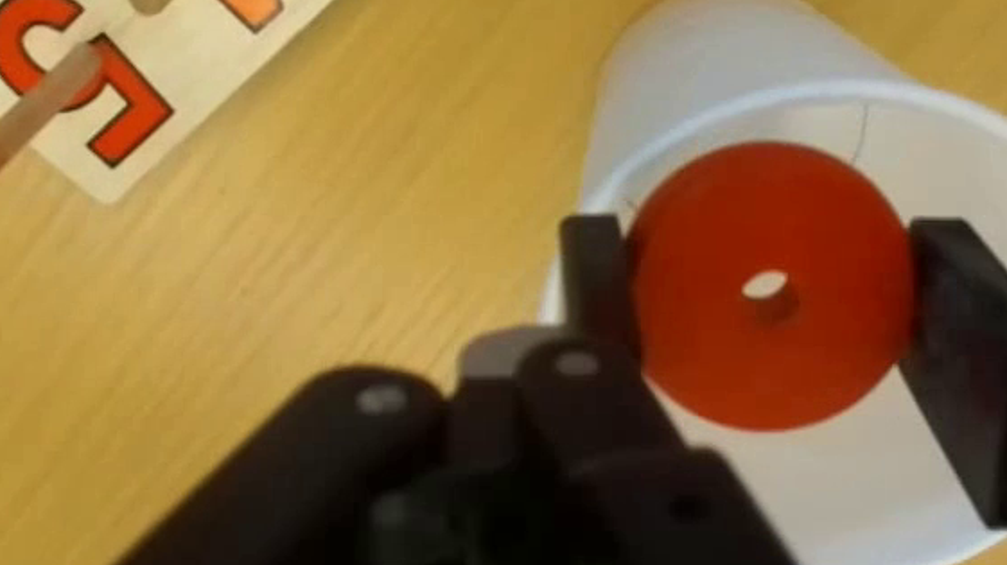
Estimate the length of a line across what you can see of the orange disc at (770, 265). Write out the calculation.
Physical span ≈ 3.6 cm
Opposite edges: (754, 144), (792, 427)
Apparent span = √((792 - 754)² + (427 - 144)²) = 286 px
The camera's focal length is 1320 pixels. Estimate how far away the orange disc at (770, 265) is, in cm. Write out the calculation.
Depth = focal length · physical span / apparent span = 1320 · 3.6 / 286 = 16.6 cm
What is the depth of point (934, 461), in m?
0.209
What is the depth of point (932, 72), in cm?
29.6
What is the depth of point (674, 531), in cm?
9.4
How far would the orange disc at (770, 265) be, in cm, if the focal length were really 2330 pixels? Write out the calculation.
Depth = focal length · physical span / apparent span = 2330 · 3.6 / 286 = 29.3 cm
